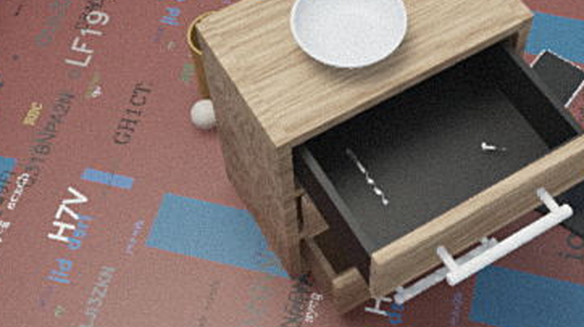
- Less than 2 m between the lens and the bowl near <349, 20>? Reply YES or NO.
- YES
- Next: pixel <431, 110> or pixel <576, 197>, which is closer to the camera?
- pixel <431, 110>
- Calculate the distance from the bowl near <349, 20> to pixel <529, 268>. No need to be exact.
- 0.40 m
- What's the range from the camera to pixel <307, 240>? No need to be exact.
- 1.06 m
- How far back from the lens is pixel <529, 268>? No need to be exact.
- 1.11 m
- need distance pixel <576, 197> to pixel <281, 247>
No need to be exact.
- 0.37 m
- how far apart pixel <246, 179> and pixel <192, 44>
No need to be exact.
- 0.21 m
